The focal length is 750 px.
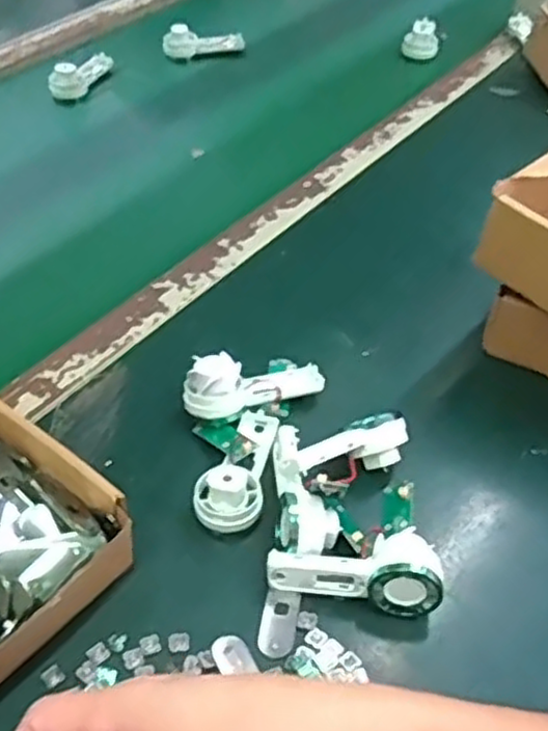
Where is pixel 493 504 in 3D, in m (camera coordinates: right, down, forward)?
(0.135, 0.086, 0.458)

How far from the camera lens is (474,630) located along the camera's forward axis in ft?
1.322

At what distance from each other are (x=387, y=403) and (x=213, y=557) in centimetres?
17.1

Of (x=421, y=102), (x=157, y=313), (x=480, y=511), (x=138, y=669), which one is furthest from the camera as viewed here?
(x=421, y=102)

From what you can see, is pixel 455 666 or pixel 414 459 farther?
pixel 414 459

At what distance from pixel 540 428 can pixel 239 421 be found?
20.2 centimetres

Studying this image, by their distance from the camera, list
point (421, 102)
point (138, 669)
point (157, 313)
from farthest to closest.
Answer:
1. point (421, 102)
2. point (157, 313)
3. point (138, 669)

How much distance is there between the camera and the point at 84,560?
1.221 feet

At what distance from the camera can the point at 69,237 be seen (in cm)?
76.2

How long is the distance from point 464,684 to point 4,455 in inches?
11.56

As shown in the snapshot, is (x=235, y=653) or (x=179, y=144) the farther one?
(x=179, y=144)

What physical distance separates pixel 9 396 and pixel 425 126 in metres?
0.509

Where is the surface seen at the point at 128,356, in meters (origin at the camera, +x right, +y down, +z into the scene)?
(-0.105, -0.005, 0.540)

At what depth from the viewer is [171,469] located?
1.547 feet

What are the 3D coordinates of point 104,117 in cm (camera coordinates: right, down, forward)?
(-18.7, -26.8, 85.1)

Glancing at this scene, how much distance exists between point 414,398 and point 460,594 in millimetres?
148

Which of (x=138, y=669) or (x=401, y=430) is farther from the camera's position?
(x=401, y=430)

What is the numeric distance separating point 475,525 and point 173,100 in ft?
2.142

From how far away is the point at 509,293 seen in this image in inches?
20.03

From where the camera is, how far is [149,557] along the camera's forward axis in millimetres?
423

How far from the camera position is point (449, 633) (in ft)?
1.311

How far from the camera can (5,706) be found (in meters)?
0.355

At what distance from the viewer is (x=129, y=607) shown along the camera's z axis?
1.302 feet
